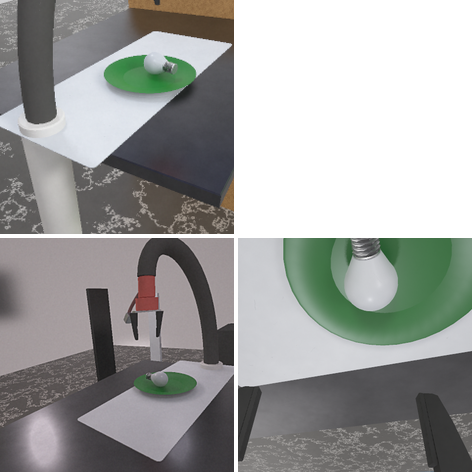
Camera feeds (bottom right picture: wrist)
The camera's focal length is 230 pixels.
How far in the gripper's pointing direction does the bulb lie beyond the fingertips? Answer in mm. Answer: 127 millimeters
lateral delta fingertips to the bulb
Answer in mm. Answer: right 22 millimeters
